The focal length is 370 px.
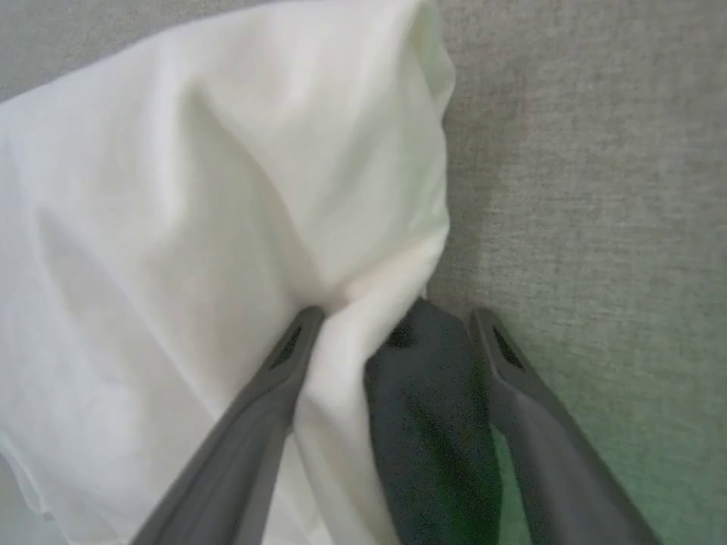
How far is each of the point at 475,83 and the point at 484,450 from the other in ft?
0.317

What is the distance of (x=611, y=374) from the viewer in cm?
8.4

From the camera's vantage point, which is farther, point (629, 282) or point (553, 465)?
point (629, 282)

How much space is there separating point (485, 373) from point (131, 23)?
0.209 meters

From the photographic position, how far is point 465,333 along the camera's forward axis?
94mm

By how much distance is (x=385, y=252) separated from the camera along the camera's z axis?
0.299 feet

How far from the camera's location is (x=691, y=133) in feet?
0.259

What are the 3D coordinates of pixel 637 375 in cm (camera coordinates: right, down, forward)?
(6.4, 2.4, 8.2)

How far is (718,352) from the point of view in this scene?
0.075 meters

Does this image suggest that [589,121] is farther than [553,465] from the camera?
Yes

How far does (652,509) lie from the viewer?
82 millimetres

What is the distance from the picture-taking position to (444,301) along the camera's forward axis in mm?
102

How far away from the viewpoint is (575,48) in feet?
0.301

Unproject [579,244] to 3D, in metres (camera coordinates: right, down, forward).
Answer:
(0.053, -0.007, 0.088)

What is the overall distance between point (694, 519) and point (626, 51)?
0.378 ft

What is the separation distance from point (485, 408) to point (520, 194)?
0.180 ft

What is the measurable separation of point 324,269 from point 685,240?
0.085 m

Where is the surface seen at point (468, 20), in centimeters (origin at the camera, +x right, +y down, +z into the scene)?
(3.0, -7.3, 10.4)

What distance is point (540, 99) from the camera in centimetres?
9.4

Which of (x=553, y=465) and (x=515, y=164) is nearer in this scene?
(x=553, y=465)
